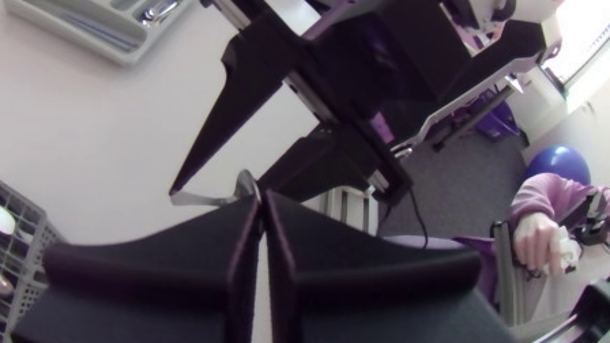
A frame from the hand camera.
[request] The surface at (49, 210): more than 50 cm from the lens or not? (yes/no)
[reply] No.
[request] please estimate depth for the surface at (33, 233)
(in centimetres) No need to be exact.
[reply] Approximately 18 cm.
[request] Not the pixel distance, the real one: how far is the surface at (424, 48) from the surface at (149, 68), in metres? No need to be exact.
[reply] roughly 0.46 m
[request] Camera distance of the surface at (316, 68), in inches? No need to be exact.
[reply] The camera is 5 in from the surface at (316, 68).
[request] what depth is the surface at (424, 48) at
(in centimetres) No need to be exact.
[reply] Around 10 cm.
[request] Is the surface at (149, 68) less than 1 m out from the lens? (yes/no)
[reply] Yes.
